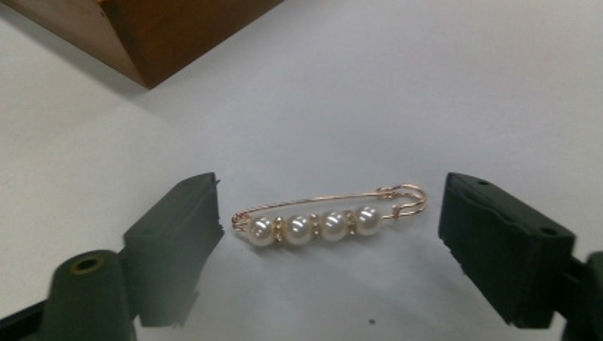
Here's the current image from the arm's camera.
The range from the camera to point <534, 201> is 12.2 cm.
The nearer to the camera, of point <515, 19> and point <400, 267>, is point <400, 267>.
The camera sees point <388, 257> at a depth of 11.2 cm.
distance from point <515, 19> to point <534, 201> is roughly 14.0 cm
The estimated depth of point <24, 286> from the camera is 11.4 cm.
